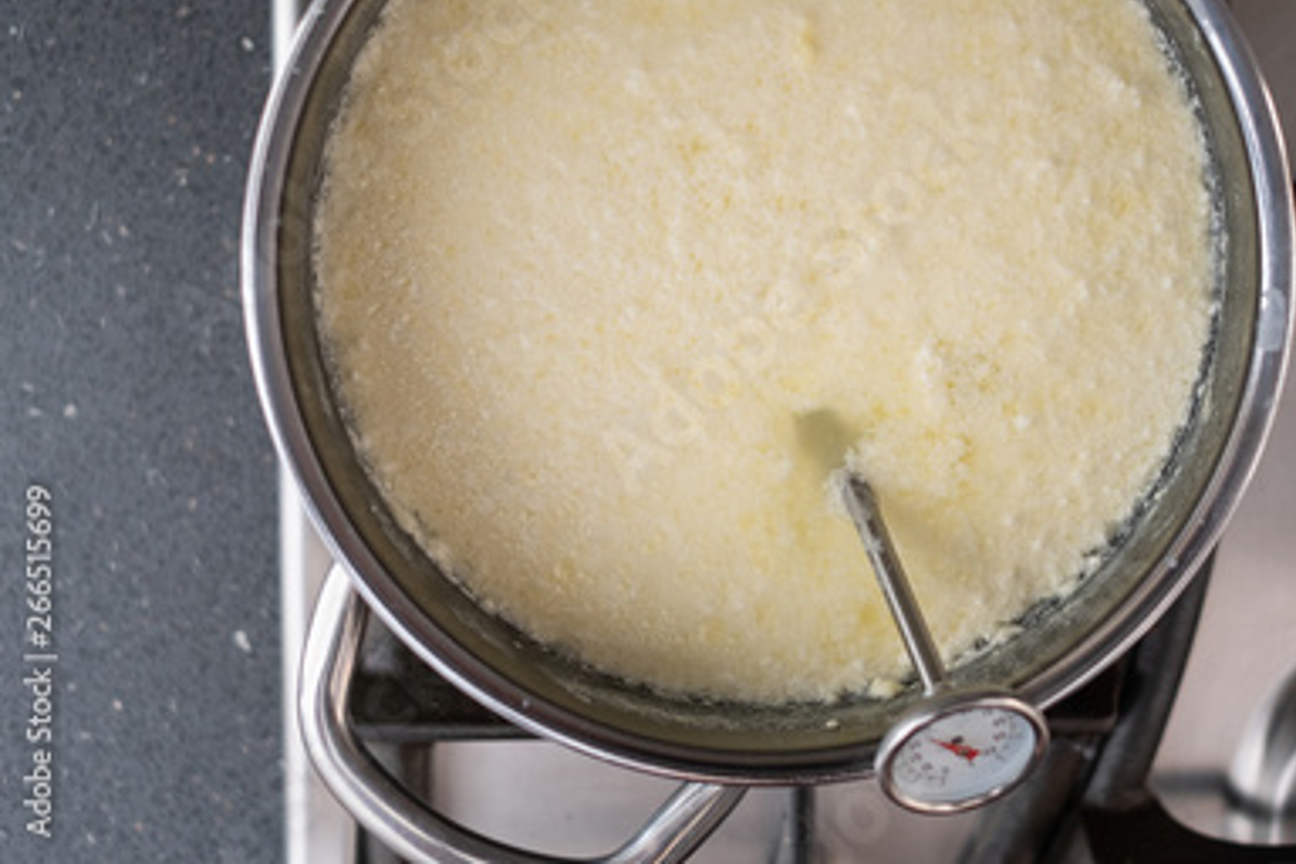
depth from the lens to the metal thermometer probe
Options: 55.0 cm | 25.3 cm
55.0 cm
